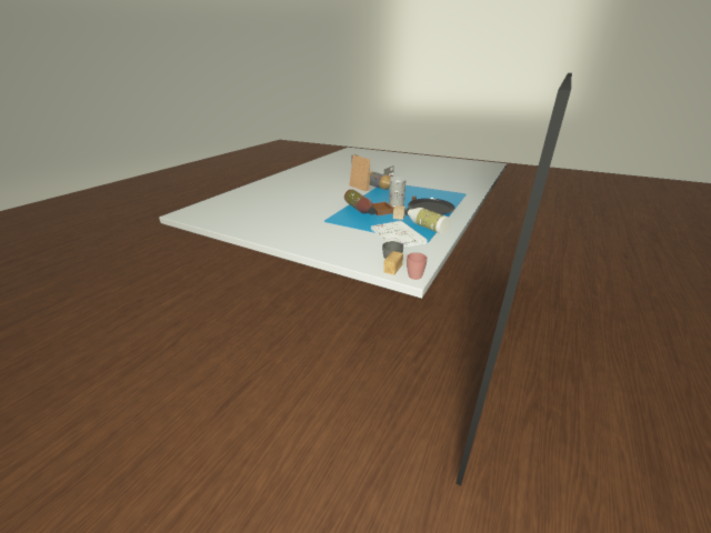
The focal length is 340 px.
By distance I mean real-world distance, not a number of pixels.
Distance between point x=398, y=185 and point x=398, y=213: 13.2cm
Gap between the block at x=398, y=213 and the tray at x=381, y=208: 1.7cm
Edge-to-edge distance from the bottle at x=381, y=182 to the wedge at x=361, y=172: 2.8cm
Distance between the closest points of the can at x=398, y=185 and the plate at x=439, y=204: 1.5cm
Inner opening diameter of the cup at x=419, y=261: 5.2cm
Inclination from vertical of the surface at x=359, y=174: 10 deg
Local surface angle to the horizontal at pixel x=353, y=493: 0 deg
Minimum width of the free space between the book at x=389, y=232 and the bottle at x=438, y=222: 3.2cm
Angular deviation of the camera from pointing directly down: 60 deg
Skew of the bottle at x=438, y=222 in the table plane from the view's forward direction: 39 deg
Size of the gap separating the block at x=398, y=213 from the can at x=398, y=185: 6.3cm
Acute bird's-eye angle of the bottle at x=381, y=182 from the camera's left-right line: 49 deg
